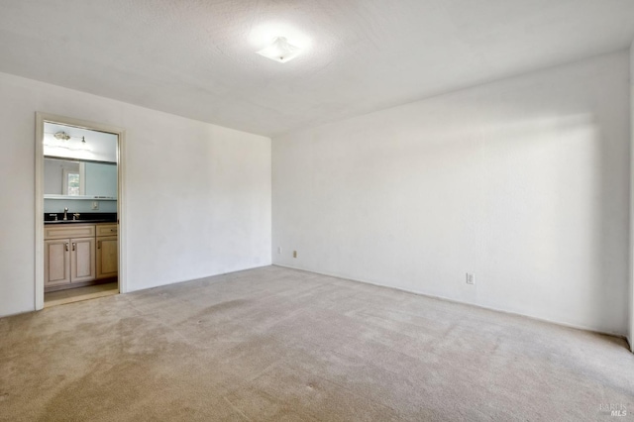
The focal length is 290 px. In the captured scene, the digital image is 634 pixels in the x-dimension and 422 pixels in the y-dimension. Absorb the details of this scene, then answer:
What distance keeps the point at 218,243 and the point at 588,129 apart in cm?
490

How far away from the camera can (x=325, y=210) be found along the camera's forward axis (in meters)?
4.82

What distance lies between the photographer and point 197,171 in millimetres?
4535

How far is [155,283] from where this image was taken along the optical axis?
405 centimetres

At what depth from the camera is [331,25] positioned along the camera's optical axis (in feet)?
7.08

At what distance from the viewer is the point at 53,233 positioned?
3.88 meters

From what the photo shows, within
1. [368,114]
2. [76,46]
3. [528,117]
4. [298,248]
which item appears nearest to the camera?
[76,46]

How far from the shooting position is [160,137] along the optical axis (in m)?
4.11

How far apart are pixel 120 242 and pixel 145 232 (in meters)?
0.31

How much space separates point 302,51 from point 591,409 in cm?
314

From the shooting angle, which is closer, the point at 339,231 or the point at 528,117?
the point at 528,117

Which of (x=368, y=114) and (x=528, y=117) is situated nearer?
(x=528, y=117)

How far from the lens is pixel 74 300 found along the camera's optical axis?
3.48m

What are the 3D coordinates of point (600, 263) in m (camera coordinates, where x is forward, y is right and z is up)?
(2.61, 2.59, -0.48)

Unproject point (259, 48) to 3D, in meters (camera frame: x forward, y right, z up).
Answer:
(2.45, -0.50, 1.40)

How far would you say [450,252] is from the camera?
348 centimetres

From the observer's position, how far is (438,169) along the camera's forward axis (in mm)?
3576

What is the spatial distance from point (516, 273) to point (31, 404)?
4.00 metres

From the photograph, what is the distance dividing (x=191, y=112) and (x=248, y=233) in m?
2.23

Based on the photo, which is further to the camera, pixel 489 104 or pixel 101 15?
pixel 489 104

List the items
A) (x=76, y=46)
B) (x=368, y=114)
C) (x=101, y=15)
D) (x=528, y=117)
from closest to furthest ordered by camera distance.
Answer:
(x=101, y=15) → (x=76, y=46) → (x=528, y=117) → (x=368, y=114)

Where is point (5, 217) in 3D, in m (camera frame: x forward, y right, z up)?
(2.95, -3.22, -0.07)

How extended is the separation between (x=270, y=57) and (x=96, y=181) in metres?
4.23
